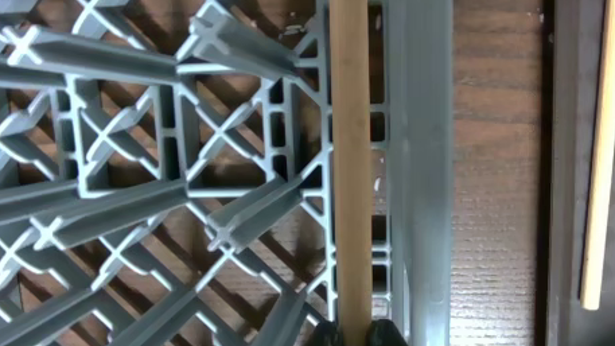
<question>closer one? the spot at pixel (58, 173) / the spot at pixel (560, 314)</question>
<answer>The spot at pixel (560, 314).</answer>
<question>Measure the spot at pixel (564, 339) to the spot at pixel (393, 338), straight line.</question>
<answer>16.0 cm.</answer>
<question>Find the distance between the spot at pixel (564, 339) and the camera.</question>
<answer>19.1 cm.</answer>
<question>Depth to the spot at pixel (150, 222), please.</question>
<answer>21.2 cm.</answer>
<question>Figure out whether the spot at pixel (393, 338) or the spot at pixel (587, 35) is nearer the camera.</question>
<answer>The spot at pixel (393, 338).</answer>
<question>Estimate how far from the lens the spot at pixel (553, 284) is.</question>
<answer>18.9 cm.</answer>
